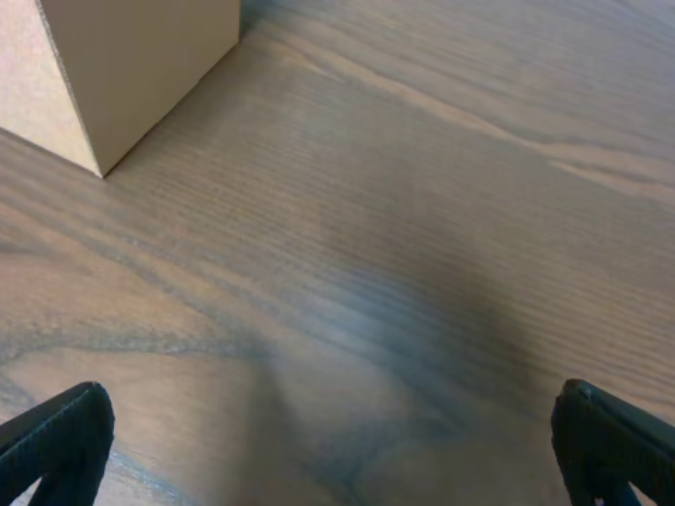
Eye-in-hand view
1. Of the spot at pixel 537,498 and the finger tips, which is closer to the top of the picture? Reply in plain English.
The finger tips are nearer the top of the picture than the spot at pixel 537,498.
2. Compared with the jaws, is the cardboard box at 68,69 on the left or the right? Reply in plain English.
Aligning the TCP with the cardboard box at 68,69 requires a shift to the left.
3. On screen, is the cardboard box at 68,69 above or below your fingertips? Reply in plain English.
In the image, the cardboard box at 68,69 is above the fingertips.
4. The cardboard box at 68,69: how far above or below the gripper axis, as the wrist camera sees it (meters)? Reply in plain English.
Measured in the wrist cam image, the cardboard box at 68,69's vertical distance from the end effector's aim line is 0.063 metres up.
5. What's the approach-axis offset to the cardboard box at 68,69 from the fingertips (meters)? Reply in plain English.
Looking down the gripper's axis, the fingertips are behind the cardboard box at 68,69 by 0.113 metres.
